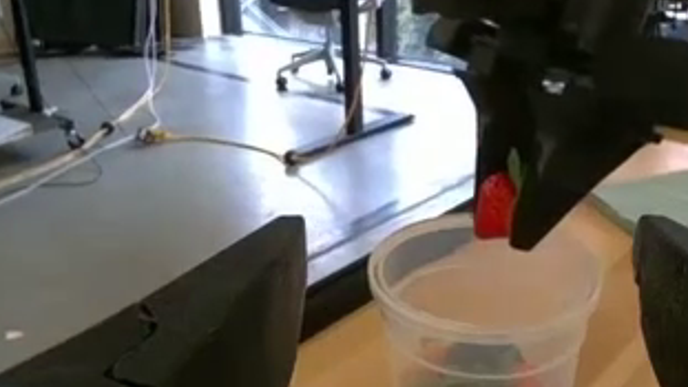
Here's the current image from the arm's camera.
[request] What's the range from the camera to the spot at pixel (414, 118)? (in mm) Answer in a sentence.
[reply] The spot at pixel (414, 118) is at a depth of 3429 millimetres.
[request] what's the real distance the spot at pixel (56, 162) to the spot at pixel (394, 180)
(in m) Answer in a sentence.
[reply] The vector from the spot at pixel (56, 162) to the spot at pixel (394, 180) has a length of 1.461 metres.
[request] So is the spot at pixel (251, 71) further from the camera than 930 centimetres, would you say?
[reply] no
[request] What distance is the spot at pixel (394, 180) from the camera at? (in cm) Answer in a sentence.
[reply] Measured from the camera, the spot at pixel (394, 180) is 276.5 centimetres away.
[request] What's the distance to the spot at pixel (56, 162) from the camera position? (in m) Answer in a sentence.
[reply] The spot at pixel (56, 162) lies at roughly 3.143 metres from the camera.
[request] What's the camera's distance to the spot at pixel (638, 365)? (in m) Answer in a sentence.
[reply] The distance from the camera to the spot at pixel (638, 365) is 0.396 metres.
